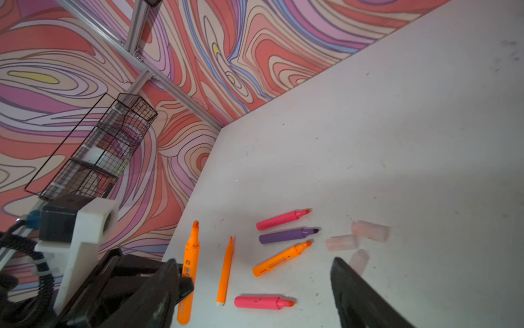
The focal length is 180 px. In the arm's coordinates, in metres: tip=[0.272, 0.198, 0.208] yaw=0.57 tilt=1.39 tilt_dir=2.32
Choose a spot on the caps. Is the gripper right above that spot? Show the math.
Caps: at (341, 242)
Spot straight below the gripper: (382, 325)
Gap right in the image ~ -0.008 m
Gap up in the image ~ 0.084 m
Image right, in the arm's axes = (cos(yaw), sin(yaw)) = (cos(0.57), sin(0.57)) = (0.842, 0.540)
Image up, in the arm's axes = (-sin(yaw), cos(yaw)) = (-0.540, 0.842)
Move = gap right * image right + gap up * image up = -0.008 * (0.842, 0.540) + 0.084 * (-0.540, 0.842) = (-0.052, 0.066) m
Goal = tip + move = (0.272, 0.198) + (-0.052, 0.066) = (0.220, 0.264) m
Distance to move = sqrt((-0.052)**2 + 0.066**2) = 0.084 m
Lined up (within 0.02 m)? 0.084 >= 0.02, so no
